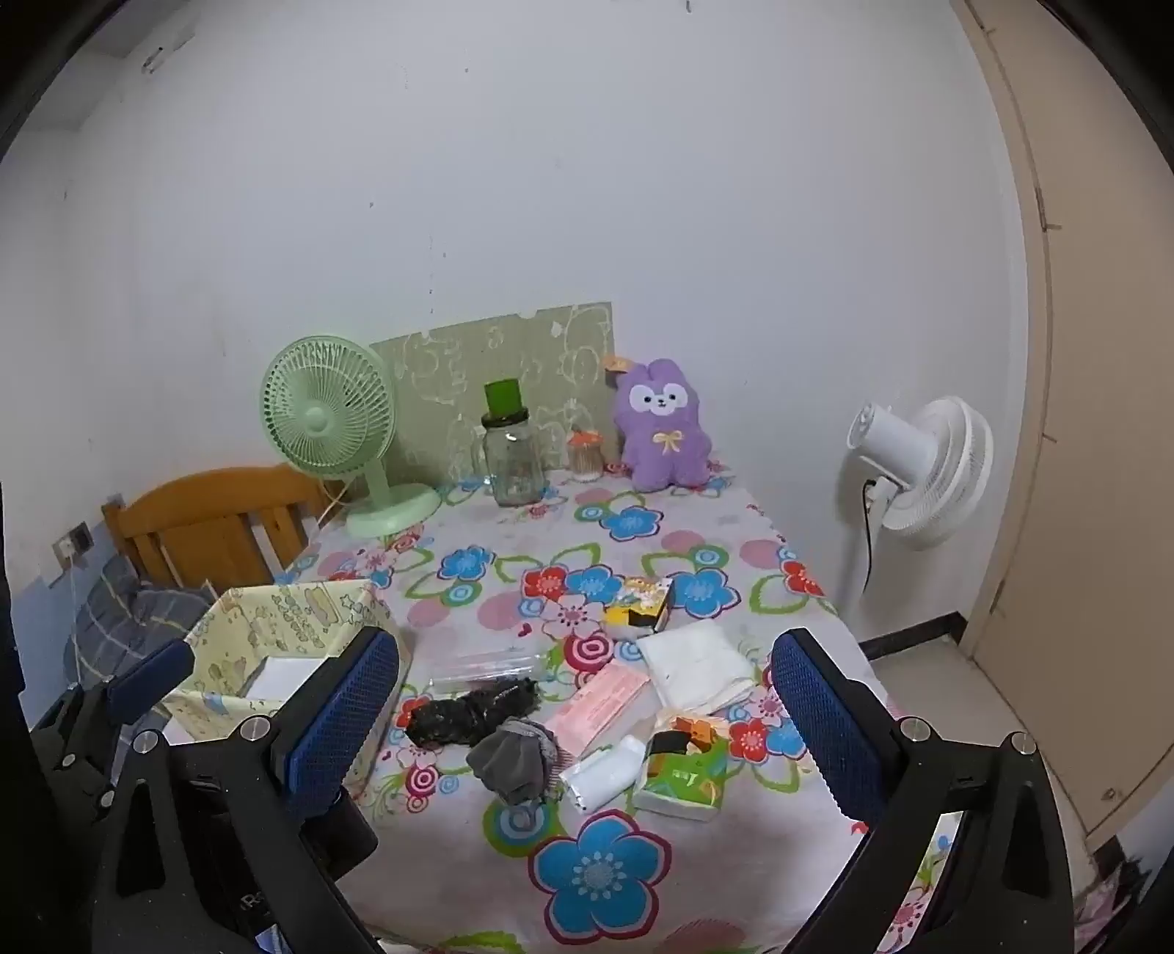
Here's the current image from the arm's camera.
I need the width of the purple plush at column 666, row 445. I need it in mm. Roughly 120 mm.
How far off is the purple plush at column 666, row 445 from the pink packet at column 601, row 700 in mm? Roughly 421 mm.
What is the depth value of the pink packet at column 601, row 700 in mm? Roughly 326 mm.
